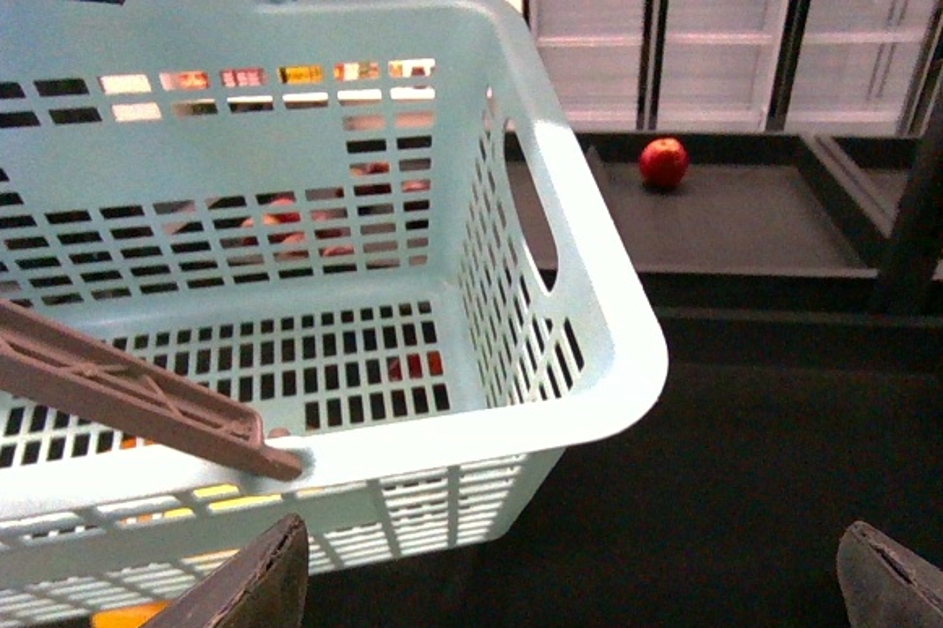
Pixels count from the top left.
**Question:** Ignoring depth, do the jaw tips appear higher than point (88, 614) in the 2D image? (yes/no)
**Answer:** Yes.

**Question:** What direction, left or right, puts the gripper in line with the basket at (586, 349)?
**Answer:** For the basket at (586, 349), it's right.

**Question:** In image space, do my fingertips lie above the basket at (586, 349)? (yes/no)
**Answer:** No.

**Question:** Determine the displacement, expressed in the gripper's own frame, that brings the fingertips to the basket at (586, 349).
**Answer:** The gripper should go 16 millimeters to the right, 35 millimeters down and 140 millimeters forward.

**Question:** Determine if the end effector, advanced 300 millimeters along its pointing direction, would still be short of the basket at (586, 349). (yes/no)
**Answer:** no

